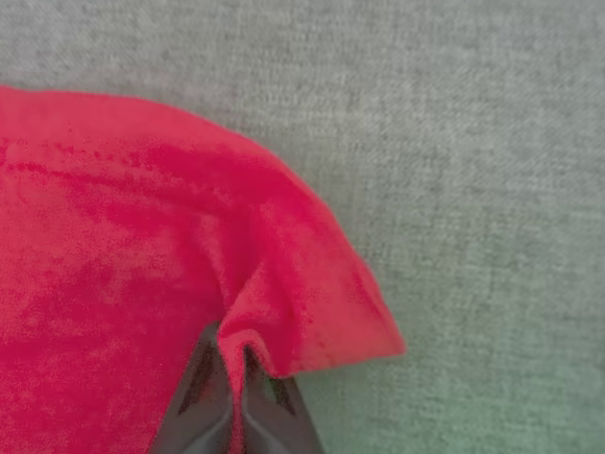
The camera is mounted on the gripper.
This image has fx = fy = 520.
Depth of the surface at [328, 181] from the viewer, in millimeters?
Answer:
114 mm
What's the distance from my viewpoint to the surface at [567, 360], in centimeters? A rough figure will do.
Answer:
11 cm
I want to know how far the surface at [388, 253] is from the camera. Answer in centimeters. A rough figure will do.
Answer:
11 cm
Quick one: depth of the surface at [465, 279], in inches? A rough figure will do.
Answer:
4 in
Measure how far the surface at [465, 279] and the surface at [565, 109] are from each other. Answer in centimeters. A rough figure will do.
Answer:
5 cm
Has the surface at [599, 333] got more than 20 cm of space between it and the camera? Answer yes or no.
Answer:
No
